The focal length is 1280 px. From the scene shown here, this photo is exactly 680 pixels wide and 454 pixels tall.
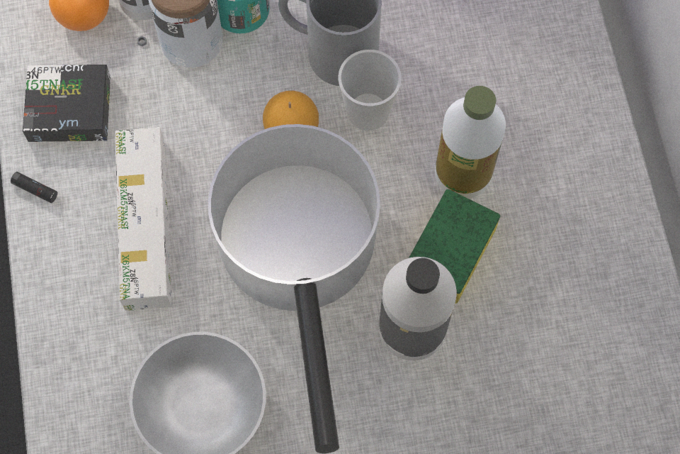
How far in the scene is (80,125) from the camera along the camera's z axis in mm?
1367

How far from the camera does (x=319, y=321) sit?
4.000 feet

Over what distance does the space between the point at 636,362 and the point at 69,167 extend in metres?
0.631

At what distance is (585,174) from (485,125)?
0.194 m

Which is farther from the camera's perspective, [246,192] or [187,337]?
[246,192]

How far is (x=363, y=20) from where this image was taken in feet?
4.646

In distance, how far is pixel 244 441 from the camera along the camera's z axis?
124.6cm

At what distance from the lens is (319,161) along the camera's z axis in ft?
4.462

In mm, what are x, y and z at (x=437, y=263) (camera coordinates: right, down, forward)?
(92, 34, 1210)

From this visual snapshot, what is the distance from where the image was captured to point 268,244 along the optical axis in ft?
4.417

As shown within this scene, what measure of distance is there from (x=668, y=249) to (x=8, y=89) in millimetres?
736

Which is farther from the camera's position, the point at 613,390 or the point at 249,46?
the point at 249,46

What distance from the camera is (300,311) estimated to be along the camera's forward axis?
1223 mm

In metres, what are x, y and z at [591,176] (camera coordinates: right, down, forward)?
(0.271, -0.054, 1.379)

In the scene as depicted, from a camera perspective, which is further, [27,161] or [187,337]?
[27,161]

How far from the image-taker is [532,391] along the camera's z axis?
1.295 m

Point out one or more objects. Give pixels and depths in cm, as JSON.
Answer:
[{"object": "bowl", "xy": [197, 396], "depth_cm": 128.8}, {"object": "bottle", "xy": [470, 142], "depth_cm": 124.9}]

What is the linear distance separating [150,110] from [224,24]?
0.126 m
